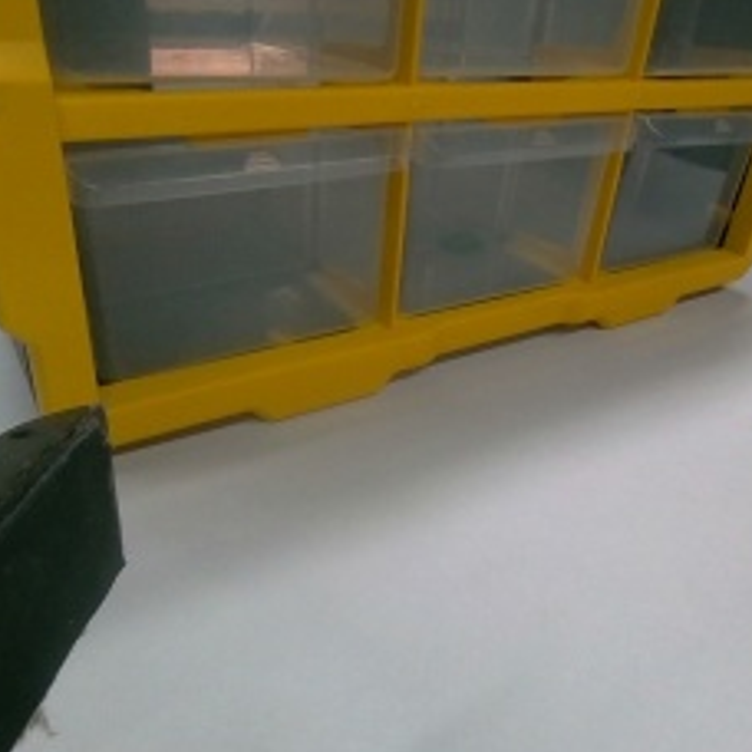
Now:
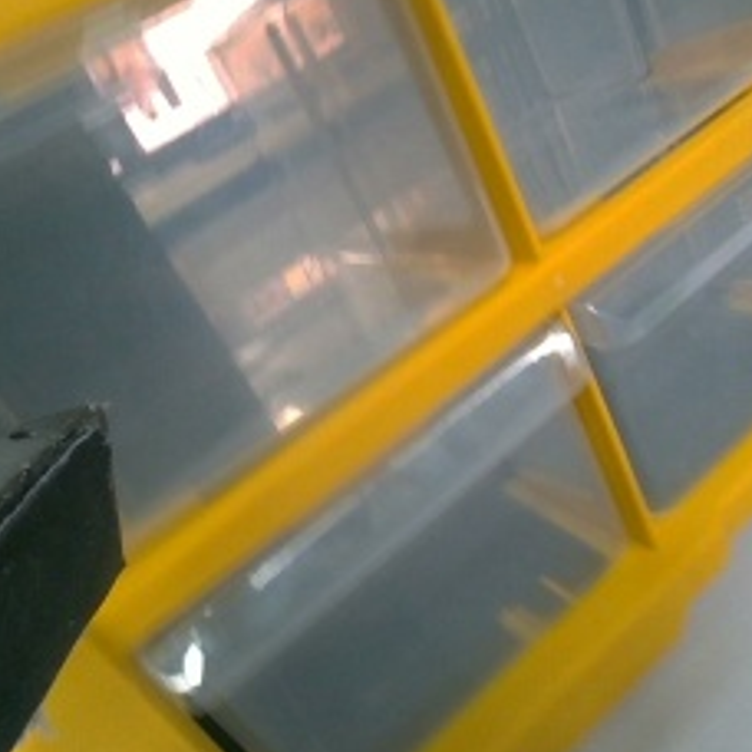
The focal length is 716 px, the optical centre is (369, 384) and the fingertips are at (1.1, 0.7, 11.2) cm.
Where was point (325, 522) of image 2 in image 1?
[209, 145]
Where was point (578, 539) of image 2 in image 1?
[343, 311]
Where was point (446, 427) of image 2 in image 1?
[309, 141]
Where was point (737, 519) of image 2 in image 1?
[444, 341]
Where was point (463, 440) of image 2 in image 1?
[315, 154]
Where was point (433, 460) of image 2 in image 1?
[293, 151]
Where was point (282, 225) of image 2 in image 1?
out of view
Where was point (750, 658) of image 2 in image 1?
[410, 412]
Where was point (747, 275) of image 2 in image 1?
[522, 228]
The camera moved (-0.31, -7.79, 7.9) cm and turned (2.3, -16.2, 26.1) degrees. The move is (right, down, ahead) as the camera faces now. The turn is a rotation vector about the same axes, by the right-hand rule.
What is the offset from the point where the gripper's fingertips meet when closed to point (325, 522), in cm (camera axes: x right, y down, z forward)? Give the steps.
Same point in image 1: (209, 145)
Lens distortion: small
Corrected for the turn = (209, 145) rotated by (-2.3, 16.2, -26.1) degrees = (330, 230)
Shift in y = 230 - 522 = -292 px
Pixels from centre = 230 - 384 = -154 px
Depth = (focal length × move down - pixels from centre × move ahead) / shift = (716 × (-7.79) - (-154) × 7.9) / (-292) = (-5577.64 - (-1216.6)) / (-292) = -4361.04 / (-292) = 14.9 cm
Right of the camera = (x - centre x) × depth / focal length = (325 - 369) × 14.9 / 716 = -0.9 cm
Down from the camera = (y - centre y) × depth / focal length = (522 - 384) × 14.9 / 716 = 2.9 cm
From the fingertips = (right, down, depth) - fingertips = (-0.9, 2.9, 14.9) - (1.1, 0.7, 11.2) = (-2.0, 2.2, 3.7) cm
Between the fingers? no
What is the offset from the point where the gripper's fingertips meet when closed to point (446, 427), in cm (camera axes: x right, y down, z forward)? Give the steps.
Same point in image 1: (309, 141)
Lens distortion: small
Corrected for the turn = (309, 141) rotated by (-2.3, 16.2, -26.1) degrees = (412, 178)
Shift in y = 178 - 427 = -249 px
Pixels from centre = 178 - 384 = -206 px
Depth = (focal length × move down - pixels from centre × move ahead) / shift = (716 × (-7.79) - (-206) × 7.9) / (-249) = (-5577.64 - (-1627.4)) / (-249) = -3950.24 / (-249) = 15.9 cm
Right of the camera = (x - centre x) × depth / focal length = (446 - 369) × 15.9 / 716 = 1.7 cm
Down from the camera = (y - centre y) × depth / focal length = (427 - 384) × 15.9 / 716 = 1.0 cm
From the fingertips = (right, down, depth) - fingertips = (1.7, 1.0, 15.9) - (1.1, 0.7, 11.2) = (0.6, 0.3, 4.7) cm
Between the fingers? no
